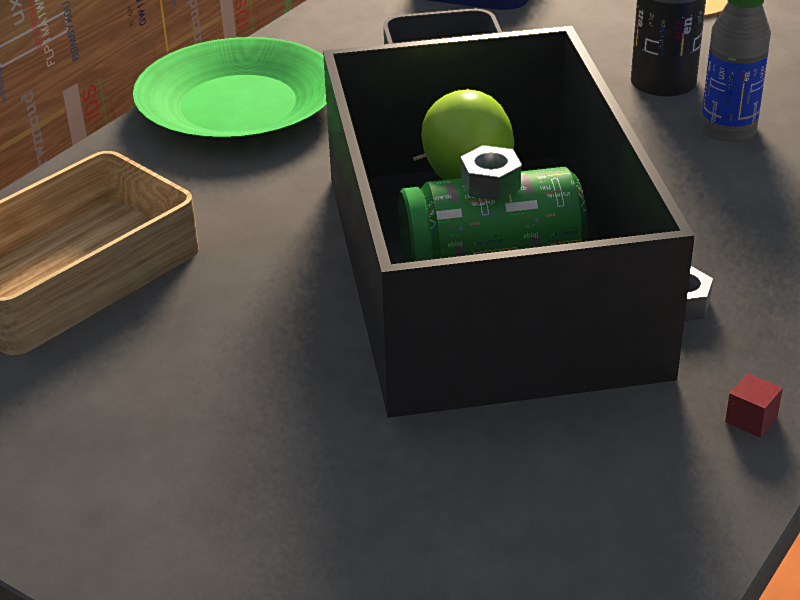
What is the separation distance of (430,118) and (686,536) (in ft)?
1.247

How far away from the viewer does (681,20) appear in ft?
4.074

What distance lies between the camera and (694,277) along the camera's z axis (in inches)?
40.79

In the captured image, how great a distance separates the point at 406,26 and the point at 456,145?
0.313 meters

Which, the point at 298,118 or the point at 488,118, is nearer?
the point at 488,118

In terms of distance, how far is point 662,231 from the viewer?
3.098 ft

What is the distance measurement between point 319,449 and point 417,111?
13.50 inches

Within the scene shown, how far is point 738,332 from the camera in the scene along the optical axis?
3.326 ft

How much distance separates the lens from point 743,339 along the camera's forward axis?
100.8 centimetres

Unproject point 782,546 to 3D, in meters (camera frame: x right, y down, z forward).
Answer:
(0.231, 0.149, 0.863)

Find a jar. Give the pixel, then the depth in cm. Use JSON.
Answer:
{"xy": [491, 222], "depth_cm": 102.6}

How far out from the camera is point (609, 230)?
1074 millimetres

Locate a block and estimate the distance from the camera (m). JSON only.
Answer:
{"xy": [753, 405], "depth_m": 0.916}

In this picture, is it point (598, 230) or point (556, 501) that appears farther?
point (598, 230)

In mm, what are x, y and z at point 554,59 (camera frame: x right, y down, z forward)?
(124, -193, 1146)

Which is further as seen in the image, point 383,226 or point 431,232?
point 383,226

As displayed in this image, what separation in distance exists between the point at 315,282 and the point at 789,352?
1.141ft

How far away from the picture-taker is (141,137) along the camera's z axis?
4.108ft

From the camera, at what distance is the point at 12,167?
4.483 feet
